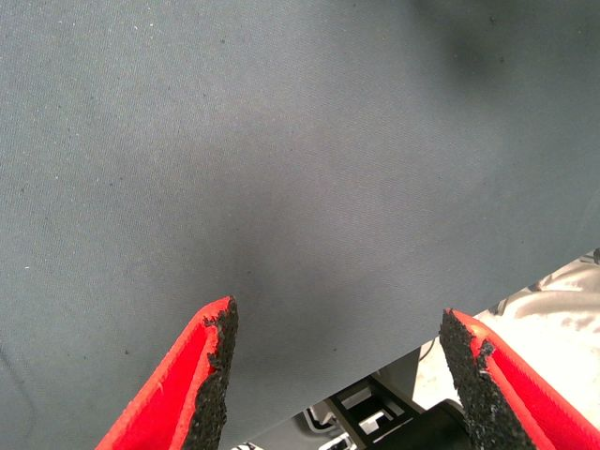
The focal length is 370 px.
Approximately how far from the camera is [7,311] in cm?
15.6

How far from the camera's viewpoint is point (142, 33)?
0.156m

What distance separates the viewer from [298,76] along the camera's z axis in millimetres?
180

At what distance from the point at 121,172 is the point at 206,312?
10.6 cm

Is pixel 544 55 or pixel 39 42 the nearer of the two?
pixel 39 42

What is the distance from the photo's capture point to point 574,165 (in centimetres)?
24.5

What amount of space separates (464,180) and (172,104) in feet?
0.550

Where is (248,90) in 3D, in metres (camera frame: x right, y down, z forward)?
(-0.027, -0.066, 0.173)

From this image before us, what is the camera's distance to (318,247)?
197mm

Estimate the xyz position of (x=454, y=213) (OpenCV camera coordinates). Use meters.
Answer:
(0.090, -0.009, 0.221)

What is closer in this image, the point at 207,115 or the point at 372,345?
the point at 207,115

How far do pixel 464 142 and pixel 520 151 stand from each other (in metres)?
0.045

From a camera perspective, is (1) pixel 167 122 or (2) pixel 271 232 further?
(2) pixel 271 232

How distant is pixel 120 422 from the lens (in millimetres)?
61

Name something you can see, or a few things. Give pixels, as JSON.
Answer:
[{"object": "floor", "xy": [553, 328]}]

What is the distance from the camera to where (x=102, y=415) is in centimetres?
17.4

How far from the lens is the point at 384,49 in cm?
19.2

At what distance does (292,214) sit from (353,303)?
0.064 metres
